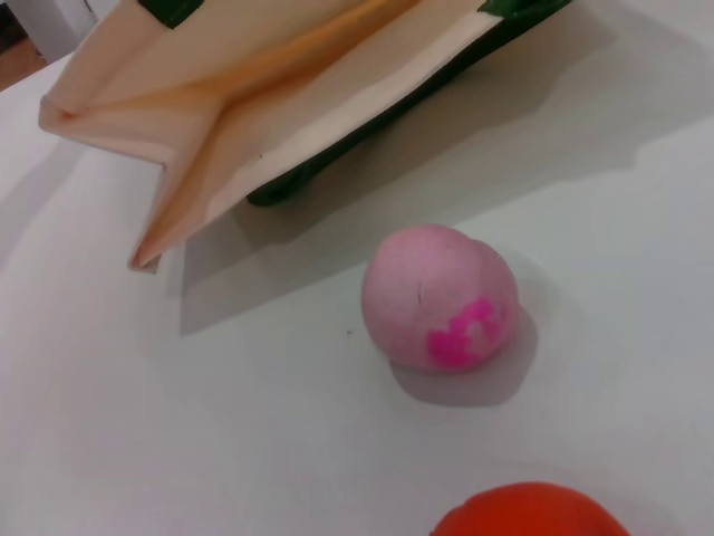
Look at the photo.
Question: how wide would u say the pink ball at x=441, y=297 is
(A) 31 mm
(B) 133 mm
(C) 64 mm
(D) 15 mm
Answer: C

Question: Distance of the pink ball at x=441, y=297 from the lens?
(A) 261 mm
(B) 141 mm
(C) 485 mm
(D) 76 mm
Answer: A

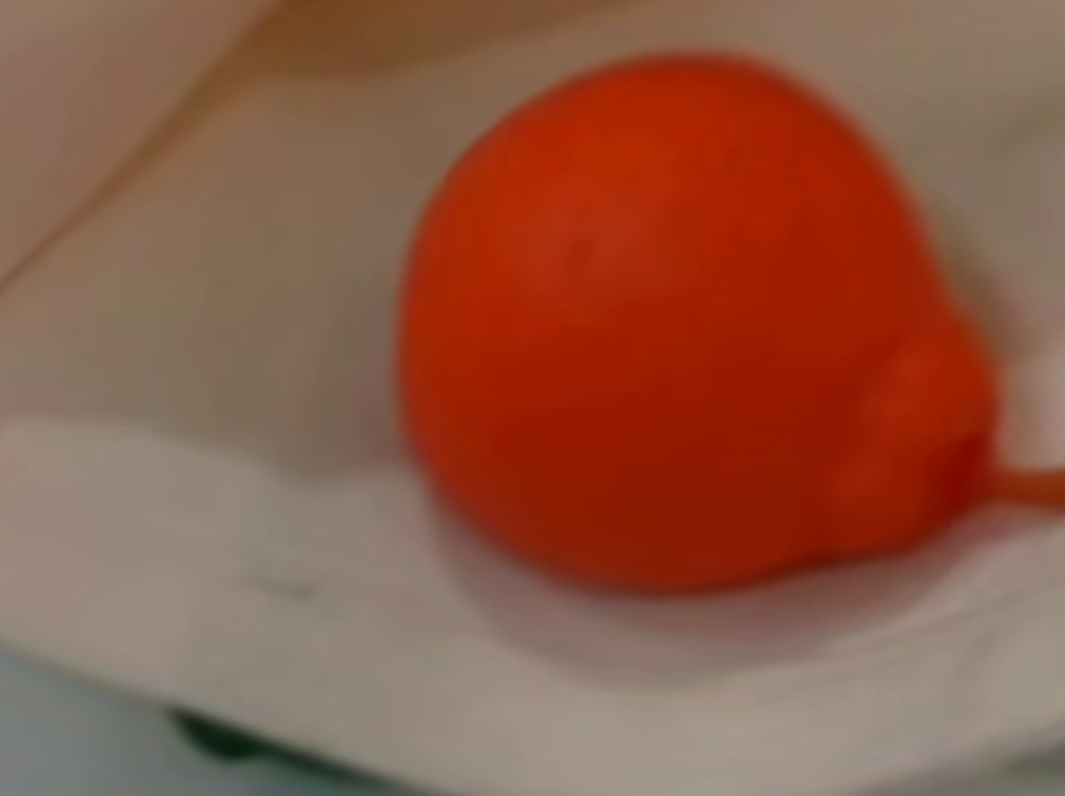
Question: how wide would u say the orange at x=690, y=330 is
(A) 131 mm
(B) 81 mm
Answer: B

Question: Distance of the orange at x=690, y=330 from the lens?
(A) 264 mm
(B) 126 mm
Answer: A

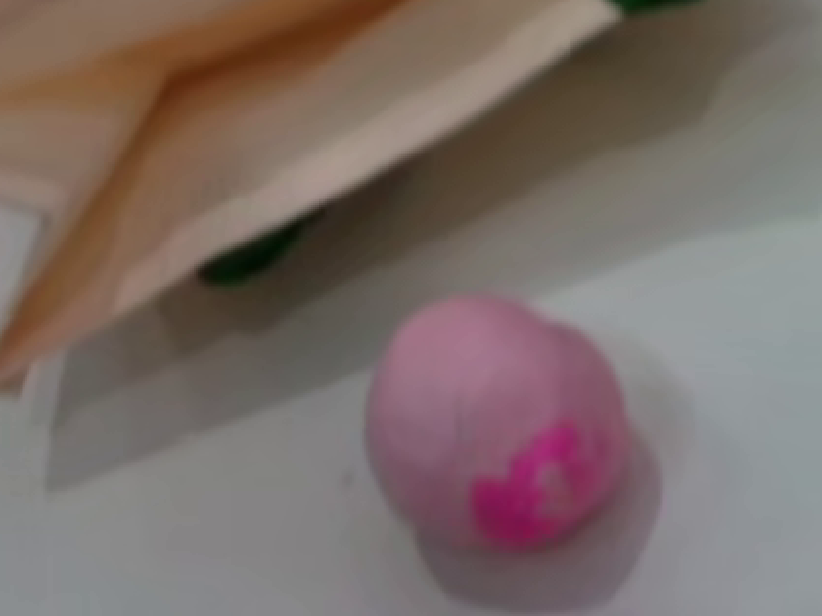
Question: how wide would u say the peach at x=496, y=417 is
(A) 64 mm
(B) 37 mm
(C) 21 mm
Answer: A

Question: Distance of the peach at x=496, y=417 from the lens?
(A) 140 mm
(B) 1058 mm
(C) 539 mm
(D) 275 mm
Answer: D

